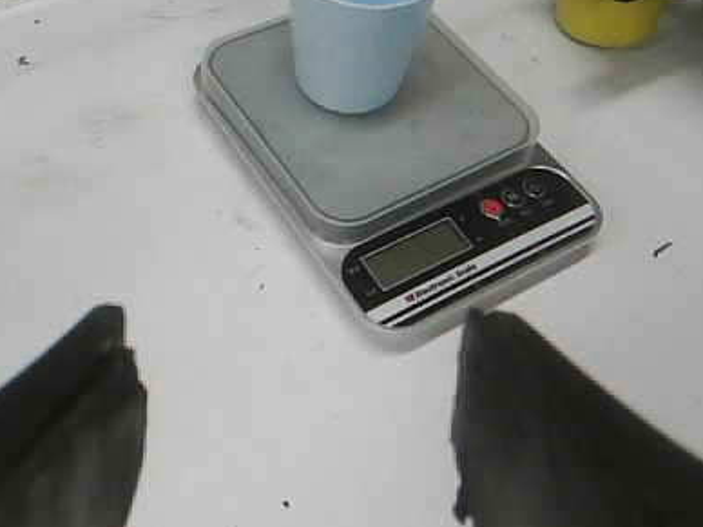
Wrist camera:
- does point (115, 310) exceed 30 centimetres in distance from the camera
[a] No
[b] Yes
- a
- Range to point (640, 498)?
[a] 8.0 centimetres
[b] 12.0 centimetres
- a
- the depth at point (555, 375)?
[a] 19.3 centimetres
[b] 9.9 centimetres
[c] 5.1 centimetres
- b
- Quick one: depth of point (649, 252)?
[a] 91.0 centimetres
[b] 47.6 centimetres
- b
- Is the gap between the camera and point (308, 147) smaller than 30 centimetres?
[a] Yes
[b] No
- b
